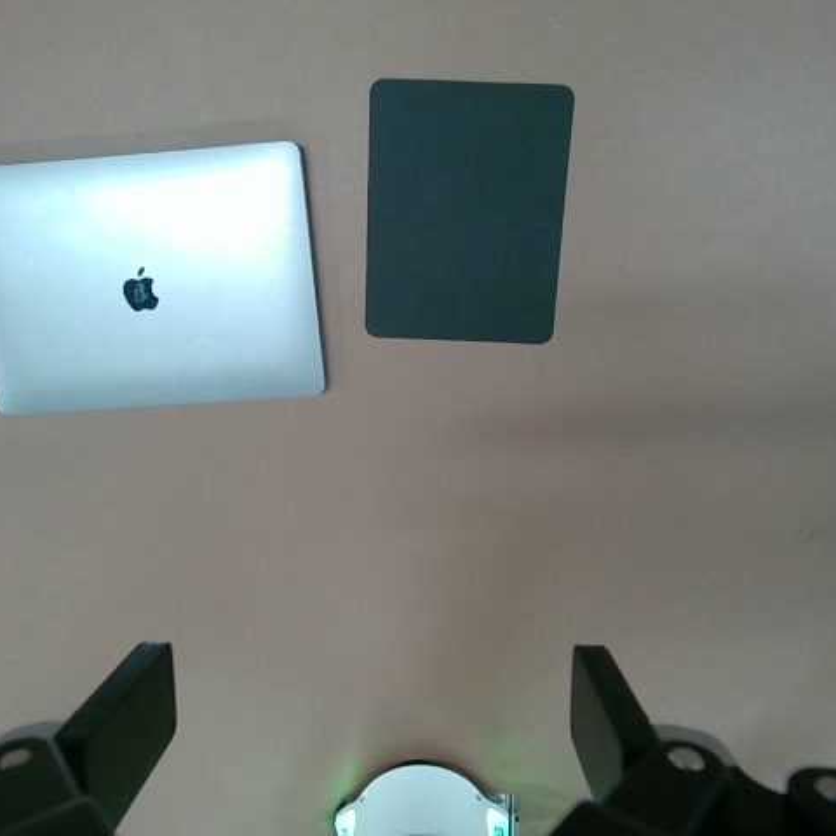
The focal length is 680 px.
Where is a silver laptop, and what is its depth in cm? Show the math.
Location: (136, 279)
Edges: (122, 155), (143, 405)
Size in the image = sqrt((143 - 122)^2 + (405 - 155)^2) = 251 px
Real size ≈ 21.3 cm
Depth = focal length * real size / size in the image = 680 * 21.3 / 251 = 57.7 cm
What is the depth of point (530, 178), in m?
0.56
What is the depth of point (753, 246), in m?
0.57
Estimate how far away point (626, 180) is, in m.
0.56
